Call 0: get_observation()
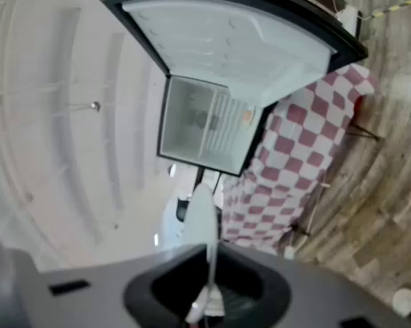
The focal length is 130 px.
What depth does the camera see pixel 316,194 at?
approximately 880mm
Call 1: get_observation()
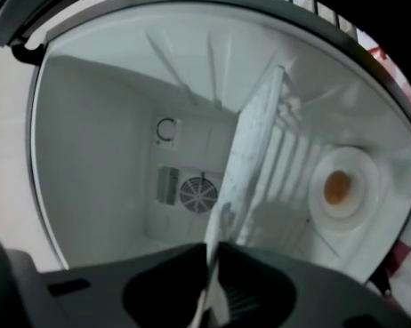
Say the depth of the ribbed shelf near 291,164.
approximately 253mm
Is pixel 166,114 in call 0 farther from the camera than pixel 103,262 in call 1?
yep
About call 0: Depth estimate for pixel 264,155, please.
approximately 512mm
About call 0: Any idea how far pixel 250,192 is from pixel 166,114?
approximately 522mm
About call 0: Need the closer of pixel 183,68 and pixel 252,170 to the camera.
pixel 183,68
